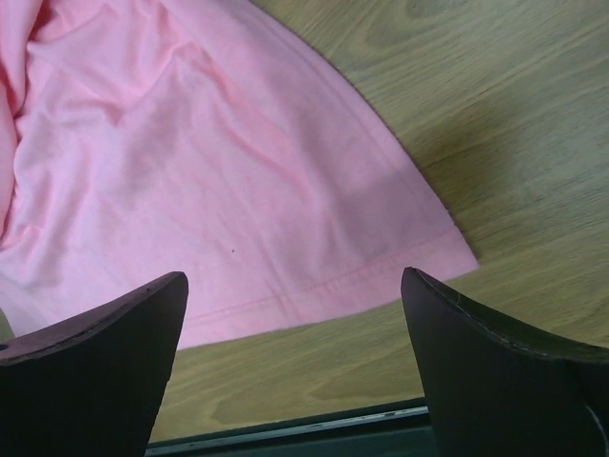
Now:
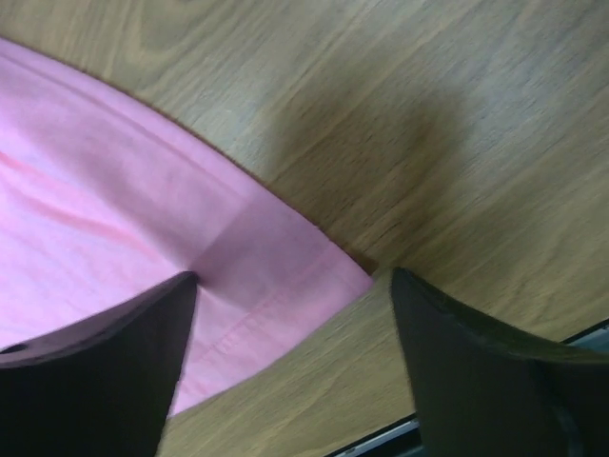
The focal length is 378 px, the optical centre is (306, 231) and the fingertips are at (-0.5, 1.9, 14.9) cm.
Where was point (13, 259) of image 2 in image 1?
[193, 172]
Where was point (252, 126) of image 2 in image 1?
[426, 120]
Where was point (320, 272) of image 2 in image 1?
[438, 247]
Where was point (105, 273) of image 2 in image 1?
[260, 202]
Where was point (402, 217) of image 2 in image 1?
[519, 221]
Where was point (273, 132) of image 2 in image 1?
[441, 129]
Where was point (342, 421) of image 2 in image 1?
[403, 378]
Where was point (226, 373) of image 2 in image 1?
[327, 308]
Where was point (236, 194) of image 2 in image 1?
[394, 168]
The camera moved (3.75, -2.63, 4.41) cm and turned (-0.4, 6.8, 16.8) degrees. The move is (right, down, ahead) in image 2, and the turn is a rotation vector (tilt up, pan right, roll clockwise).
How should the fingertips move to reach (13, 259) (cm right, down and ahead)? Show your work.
Match in image 1: (193, 172)
Lens distortion: small
With the camera's turn undone = (193, 172) rotated by (0.4, -6.8, -16.8) degrees = (129, 210)
Parallax in x = 129 - 13 = 116 px
Pixels from centre = 129 - 306 = -177 px
Depth = (focal length * move right - pixels from centre * move ahead) / parallax = (378 * 3.75 - (-177) * 4.41) / 116 = (1417.5 - (-780.57)) / 116 = 2198.07 / 116 = 18.9 cm
Right of the camera ~ -14.9 cm
Down from the camera ~ 1.4 cm
From the fingertips = (right, down, depth) - fingertips = (-14.9, 1.4, 18.9) - (-0.5, 1.9, 14.9) = (-14.4, -0.5, 4.0) cm
Between the fingers? no
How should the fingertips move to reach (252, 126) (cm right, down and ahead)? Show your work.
Match in image 1: (426, 120)
Lens distortion: small
With the camera's turn undone = (426, 120) rotated by (0.4, -6.8, -16.8) degrees = (343, 97)
Parallax in x = 343 - 252 = 91 px
Pixels from centre = 343 - 306 = 37 px
Depth = (focal length * move right - pixels from centre * move ahead) / parallax = (378 * 3.75 - 37 * 4.41) / 91 = (1417.5 - 163.17) / 91 = 1254.33 / 91 = 13.8 cm
Right of the camera = (x - centre x) * depth / focal length = (252 - 306) * 13.8 / 378 = -2.0 cm
Down from the camera = (y - centre y) * depth / focal length = (126 - 231) * 13.8 / 378 = -3.8 cm
From the fingertips = (right, down, depth) - fingertips = (-2.0, -3.8, 13.8) - (-0.5, 1.9, 14.9) = (-1.5, -5.7, -1.1) cm
Between the fingers? no
